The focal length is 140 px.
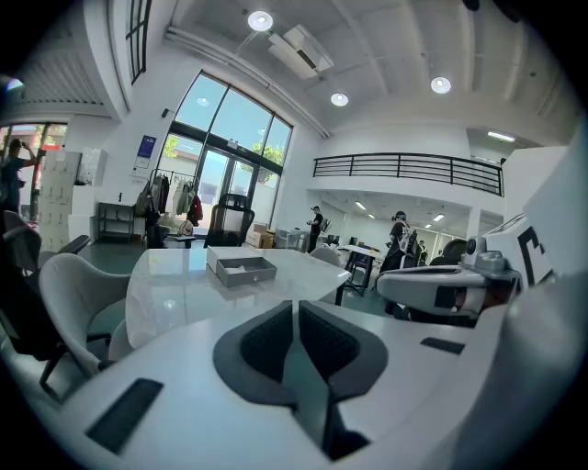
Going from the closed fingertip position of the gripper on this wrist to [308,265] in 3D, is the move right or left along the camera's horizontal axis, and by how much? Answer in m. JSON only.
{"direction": "right", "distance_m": 0.090}

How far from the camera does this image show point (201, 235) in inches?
112.91

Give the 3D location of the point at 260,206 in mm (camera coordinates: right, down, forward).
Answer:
(-1054, -909, 4248)

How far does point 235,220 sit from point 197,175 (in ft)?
8.047

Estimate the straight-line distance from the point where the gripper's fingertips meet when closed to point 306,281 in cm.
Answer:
58.8

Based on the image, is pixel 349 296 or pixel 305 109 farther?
pixel 305 109

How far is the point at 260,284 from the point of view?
54.0 centimetres

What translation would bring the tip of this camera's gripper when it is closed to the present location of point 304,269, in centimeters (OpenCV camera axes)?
(5.7, 16.0, 72.5)

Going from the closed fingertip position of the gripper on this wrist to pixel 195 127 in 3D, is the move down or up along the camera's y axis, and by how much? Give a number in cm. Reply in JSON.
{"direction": "up", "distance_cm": 255.1}

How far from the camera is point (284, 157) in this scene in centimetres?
436.9

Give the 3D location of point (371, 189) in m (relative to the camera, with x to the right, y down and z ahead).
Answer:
(2.253, -1.318, 3.610)

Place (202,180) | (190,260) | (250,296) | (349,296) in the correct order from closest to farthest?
1. (250,296)
2. (190,260)
3. (349,296)
4. (202,180)

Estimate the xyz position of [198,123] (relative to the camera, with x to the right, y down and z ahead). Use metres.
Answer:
(-2.221, -2.614, 2.332)

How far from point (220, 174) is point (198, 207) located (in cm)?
110.9

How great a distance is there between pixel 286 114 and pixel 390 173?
367.3cm

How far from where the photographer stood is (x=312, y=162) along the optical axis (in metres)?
4.843

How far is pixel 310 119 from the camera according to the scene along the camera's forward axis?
13.012ft

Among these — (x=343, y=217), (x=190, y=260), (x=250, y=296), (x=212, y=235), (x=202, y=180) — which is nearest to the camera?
(x=250, y=296)

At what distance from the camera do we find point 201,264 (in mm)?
553

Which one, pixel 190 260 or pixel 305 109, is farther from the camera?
pixel 305 109

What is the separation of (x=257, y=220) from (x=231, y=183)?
138.7 cm

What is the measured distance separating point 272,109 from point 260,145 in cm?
134.6

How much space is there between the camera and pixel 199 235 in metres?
2.841

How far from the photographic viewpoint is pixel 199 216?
8.770 ft

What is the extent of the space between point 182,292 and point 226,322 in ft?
0.607

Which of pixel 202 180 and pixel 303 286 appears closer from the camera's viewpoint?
pixel 303 286

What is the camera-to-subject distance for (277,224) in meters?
4.437
